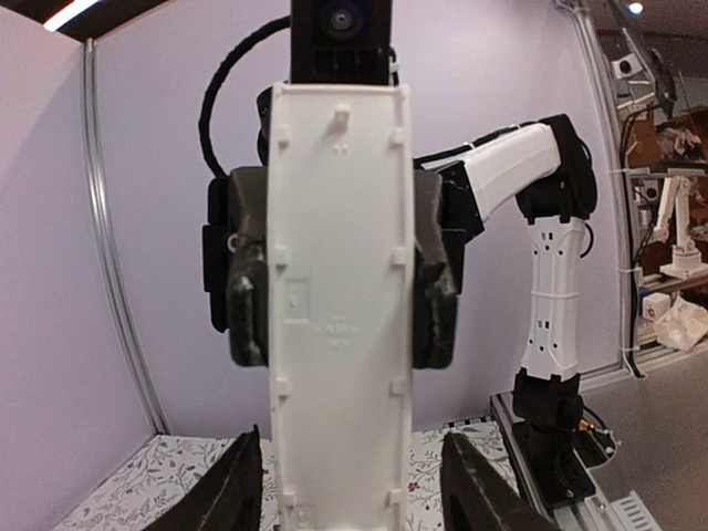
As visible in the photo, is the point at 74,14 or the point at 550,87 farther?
the point at 74,14

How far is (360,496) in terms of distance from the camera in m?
0.096

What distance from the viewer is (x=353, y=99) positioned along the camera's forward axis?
0.318 feet

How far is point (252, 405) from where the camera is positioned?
72.1cm

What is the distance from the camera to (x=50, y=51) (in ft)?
1.787

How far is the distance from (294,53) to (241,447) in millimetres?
126

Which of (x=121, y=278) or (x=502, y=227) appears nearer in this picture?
(x=502, y=227)

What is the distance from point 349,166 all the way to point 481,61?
618mm

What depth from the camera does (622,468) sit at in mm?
359

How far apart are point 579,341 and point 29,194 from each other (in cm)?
106.8

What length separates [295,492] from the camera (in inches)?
3.75

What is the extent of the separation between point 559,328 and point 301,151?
401 mm

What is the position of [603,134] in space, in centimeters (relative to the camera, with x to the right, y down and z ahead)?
(45.9, -22.9, 55.4)

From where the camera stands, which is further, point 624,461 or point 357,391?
point 624,461

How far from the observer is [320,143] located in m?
0.096

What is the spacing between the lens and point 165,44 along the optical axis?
25.20 inches

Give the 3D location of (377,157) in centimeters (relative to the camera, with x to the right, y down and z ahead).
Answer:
(0.7, -2.7, 9.8)

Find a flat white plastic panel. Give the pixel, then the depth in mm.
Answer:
[337, 278], 95 mm
